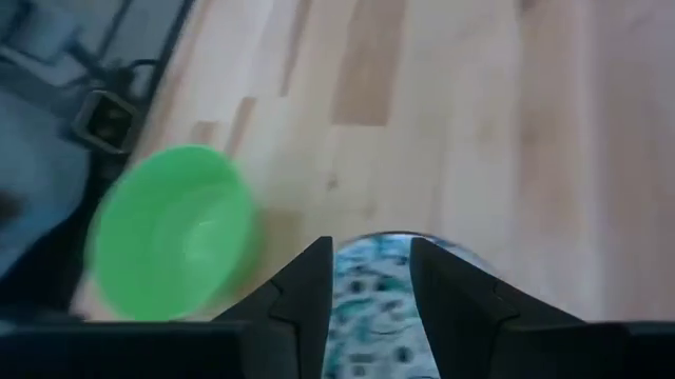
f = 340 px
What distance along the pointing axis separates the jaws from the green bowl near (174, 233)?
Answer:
Approximately 0.147 m.
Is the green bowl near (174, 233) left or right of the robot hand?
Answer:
Left!
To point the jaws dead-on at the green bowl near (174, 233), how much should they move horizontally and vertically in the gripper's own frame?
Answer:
0.141 m left, then 0.070 m down.
